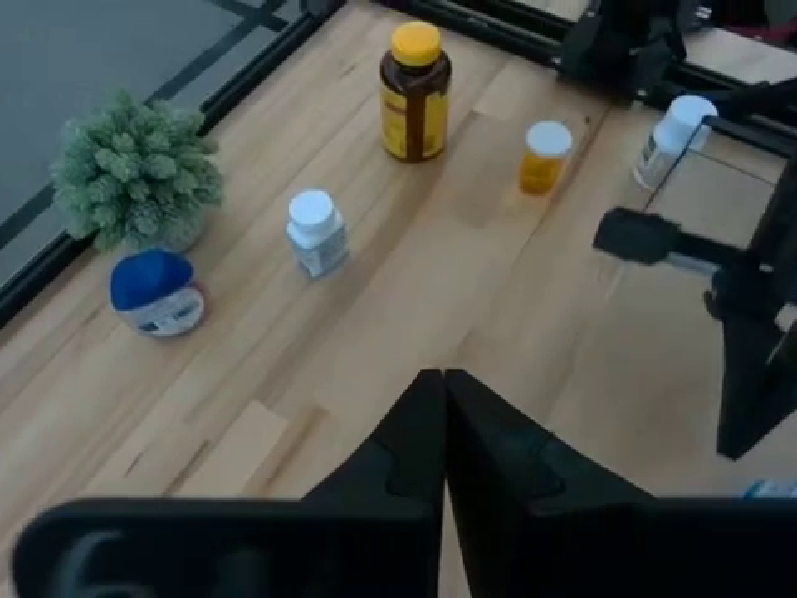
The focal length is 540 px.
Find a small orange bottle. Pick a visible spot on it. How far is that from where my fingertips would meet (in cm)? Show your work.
Where the fingertips would meet: at (447, 398), depth ≈ 11.0 cm
Small orange bottle: at (550, 140), depth ≈ 53.7 cm
Forward = object depth - fingertip depth = 53.7 - 11.0 = 42.7 cm
Right of the fingertips ≈ 14.3 cm
Down from the fingertips ≈ -18.3 cm
Distance = √(forward² + right² + down²) = √(42.7² + 14.3² + (-18.3)²) = 48.6 cm
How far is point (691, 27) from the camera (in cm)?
69.6
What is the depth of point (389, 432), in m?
0.076
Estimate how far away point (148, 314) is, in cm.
46.4
